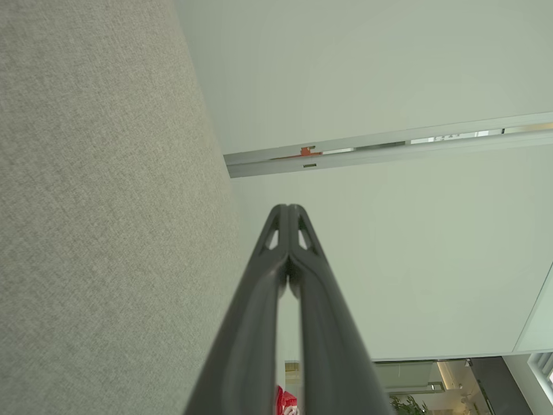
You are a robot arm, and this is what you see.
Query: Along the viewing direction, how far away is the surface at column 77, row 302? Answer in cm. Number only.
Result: 16.7
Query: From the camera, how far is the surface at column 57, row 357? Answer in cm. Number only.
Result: 15.3
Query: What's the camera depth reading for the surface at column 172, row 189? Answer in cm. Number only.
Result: 27.1
